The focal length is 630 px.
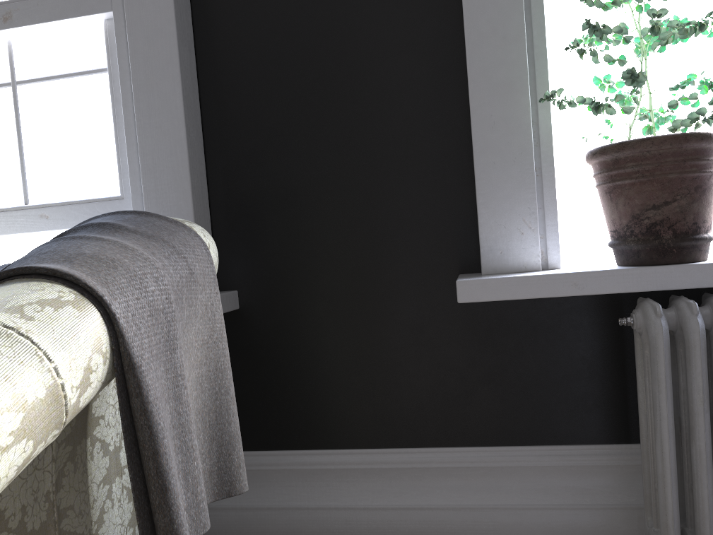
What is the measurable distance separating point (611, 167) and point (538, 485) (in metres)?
1.04

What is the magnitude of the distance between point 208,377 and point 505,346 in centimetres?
119

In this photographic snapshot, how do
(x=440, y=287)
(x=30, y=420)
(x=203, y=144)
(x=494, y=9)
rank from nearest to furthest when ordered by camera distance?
(x=30, y=420)
(x=494, y=9)
(x=440, y=287)
(x=203, y=144)

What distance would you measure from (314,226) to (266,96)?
48cm

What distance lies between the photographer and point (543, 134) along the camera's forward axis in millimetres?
1914

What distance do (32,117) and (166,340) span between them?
176cm

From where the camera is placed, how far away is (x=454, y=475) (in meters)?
2.10

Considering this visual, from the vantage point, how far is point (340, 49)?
213 cm

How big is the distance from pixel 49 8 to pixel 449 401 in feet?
6.36

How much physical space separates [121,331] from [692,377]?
143 centimetres

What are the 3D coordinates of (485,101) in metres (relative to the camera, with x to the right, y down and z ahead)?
(0.39, -0.50, 1.91)

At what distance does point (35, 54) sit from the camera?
2312 millimetres

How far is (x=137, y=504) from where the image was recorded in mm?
874

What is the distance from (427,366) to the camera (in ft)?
6.96

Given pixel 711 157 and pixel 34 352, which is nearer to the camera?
pixel 34 352

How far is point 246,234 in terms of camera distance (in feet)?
7.29

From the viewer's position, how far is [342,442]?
7.18 feet

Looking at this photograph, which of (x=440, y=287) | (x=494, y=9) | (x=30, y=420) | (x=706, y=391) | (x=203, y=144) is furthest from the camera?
(x=203, y=144)

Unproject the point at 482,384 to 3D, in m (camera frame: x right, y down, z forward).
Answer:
(0.42, 0.39, 2.09)

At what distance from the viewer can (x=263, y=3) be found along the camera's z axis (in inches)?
85.6

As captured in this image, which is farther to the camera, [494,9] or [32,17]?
[32,17]

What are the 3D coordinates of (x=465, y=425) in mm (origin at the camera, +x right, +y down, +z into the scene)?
(368, 535, 2105)

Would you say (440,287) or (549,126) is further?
(440,287)
